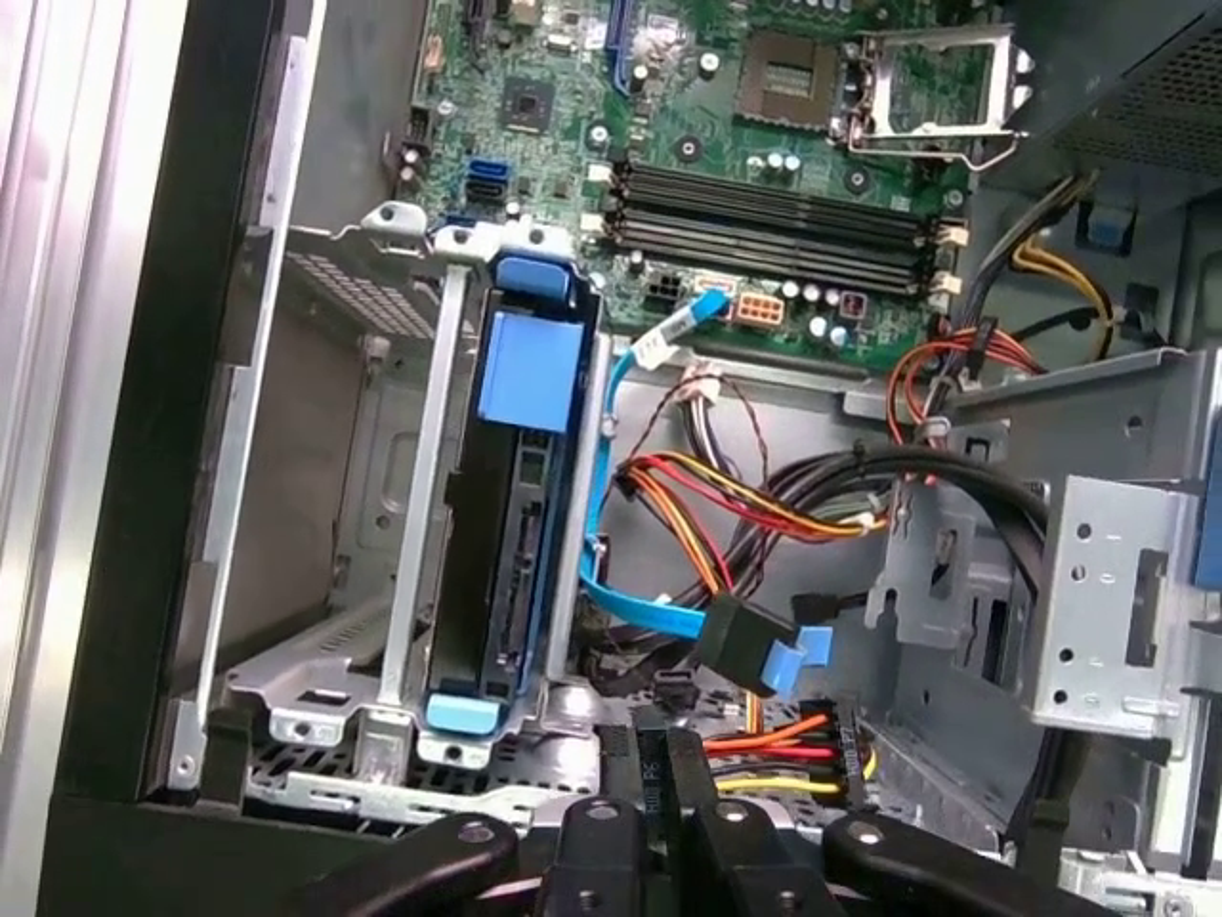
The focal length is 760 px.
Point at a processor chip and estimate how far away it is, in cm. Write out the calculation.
Location: (787, 81)
Opposite edges: (740, 72), (835, 88)
Apparent span = √((835 − 740)² + (88 − 72)²) = 96 px
True span ≈ 4.1 cm
Distance = focal length × true span / apparent span = 760 × 4.1 / 96 = 32.5 cm
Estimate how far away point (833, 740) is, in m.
0.170
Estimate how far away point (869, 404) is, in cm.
32.8
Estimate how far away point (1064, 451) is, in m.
0.236
